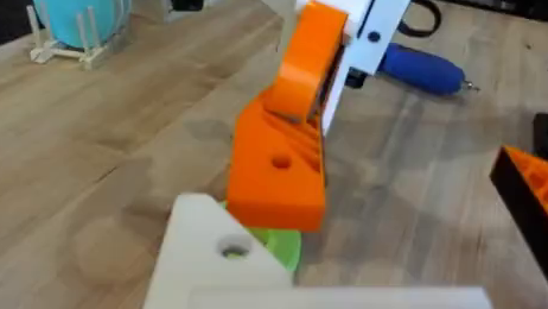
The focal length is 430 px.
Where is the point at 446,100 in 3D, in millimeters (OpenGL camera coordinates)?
(229, 72, -561)

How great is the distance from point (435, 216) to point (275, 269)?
0.328 metres

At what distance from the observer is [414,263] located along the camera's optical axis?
353 mm

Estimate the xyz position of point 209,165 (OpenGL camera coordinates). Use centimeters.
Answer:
(-6.4, -1.1, -43.6)

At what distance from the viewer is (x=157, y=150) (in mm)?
451

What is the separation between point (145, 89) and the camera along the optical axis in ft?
1.776

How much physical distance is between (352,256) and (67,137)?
31.7 centimetres

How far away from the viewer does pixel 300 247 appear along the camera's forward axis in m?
0.360

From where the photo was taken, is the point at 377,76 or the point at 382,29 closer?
the point at 382,29

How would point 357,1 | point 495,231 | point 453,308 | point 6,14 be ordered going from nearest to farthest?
point 453,308
point 357,1
point 495,231
point 6,14

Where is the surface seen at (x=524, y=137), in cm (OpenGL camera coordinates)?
(30.0, 2.1, -50.3)

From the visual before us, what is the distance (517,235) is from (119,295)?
1.103 ft

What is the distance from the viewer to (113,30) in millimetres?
584

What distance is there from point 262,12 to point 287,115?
623 millimetres

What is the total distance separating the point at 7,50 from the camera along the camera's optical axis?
0.606 m

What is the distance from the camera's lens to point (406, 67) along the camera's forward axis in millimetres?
568

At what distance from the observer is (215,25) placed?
0.708 metres

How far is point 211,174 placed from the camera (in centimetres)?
42.6

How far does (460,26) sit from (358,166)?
47.4cm

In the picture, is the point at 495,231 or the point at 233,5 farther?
the point at 233,5

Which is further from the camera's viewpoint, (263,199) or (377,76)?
(377,76)

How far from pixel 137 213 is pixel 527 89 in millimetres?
541

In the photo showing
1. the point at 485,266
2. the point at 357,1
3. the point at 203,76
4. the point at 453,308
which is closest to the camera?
the point at 453,308
